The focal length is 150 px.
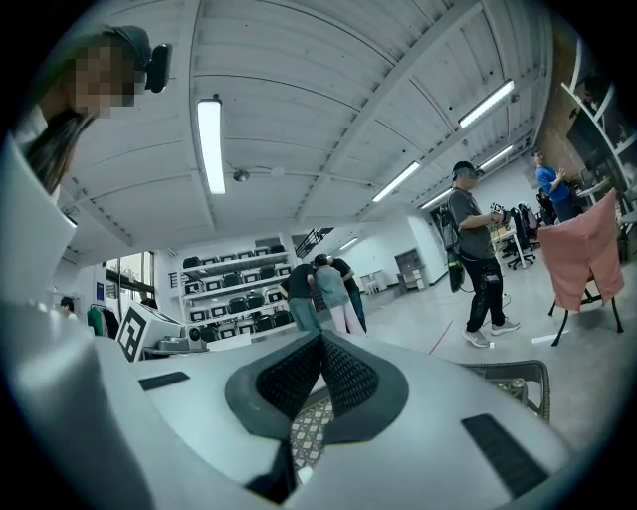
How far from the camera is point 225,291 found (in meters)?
2.205

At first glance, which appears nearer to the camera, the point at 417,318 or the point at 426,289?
the point at 417,318

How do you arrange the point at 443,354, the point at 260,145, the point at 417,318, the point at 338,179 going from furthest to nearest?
the point at 338,179
the point at 417,318
the point at 260,145
the point at 443,354

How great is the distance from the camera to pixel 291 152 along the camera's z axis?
1.961 m

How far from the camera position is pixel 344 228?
5.244m

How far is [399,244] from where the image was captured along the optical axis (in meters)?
4.785

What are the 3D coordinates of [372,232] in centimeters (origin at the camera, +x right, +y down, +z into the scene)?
(194.0, -86.7, 550.9)

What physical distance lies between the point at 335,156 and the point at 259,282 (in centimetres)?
244.5

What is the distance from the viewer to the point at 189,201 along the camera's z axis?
2.017 meters

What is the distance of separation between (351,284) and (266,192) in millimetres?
2275

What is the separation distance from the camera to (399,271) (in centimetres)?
490.4

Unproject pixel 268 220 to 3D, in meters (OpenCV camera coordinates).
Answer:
(-1.274, -0.831, 3.427)

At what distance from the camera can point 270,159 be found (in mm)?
1966

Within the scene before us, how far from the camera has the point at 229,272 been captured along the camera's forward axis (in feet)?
8.922

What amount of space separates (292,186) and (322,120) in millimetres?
1336

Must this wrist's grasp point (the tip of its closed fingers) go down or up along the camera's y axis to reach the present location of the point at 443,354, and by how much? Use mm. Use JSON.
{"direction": "down", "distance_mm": 945}

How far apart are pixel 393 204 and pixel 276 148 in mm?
4228

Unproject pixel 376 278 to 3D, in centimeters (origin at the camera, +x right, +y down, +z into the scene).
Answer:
(197.1, 82.3, 517.1)

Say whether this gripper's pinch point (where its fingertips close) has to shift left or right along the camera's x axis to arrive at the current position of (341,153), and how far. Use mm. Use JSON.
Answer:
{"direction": "right", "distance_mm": 311}

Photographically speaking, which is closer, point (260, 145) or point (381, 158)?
point (260, 145)

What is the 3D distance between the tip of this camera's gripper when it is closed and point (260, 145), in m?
2.342

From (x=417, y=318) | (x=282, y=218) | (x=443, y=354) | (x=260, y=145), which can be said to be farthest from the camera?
(x=282, y=218)

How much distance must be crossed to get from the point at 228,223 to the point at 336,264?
100.58 inches

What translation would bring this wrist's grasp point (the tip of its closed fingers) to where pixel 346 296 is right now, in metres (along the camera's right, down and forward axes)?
(0.371, 0.539, 2.008)

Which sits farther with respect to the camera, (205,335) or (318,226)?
(318,226)

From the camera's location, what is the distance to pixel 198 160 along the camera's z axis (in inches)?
54.92

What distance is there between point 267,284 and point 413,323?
2.712 m
